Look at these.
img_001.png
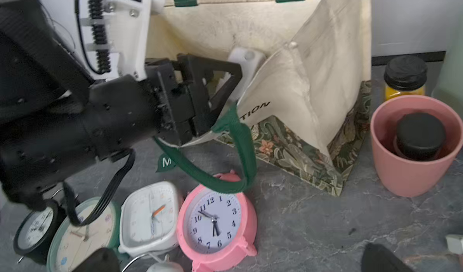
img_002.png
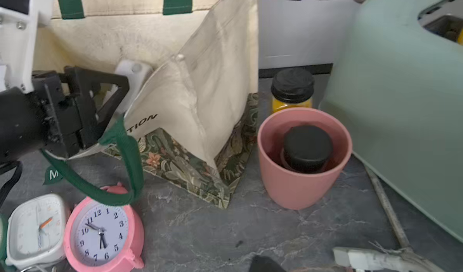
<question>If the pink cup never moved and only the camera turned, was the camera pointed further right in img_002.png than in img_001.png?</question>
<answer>yes</answer>
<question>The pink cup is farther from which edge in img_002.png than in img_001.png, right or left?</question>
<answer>right</answer>
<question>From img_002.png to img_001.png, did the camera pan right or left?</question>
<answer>left</answer>
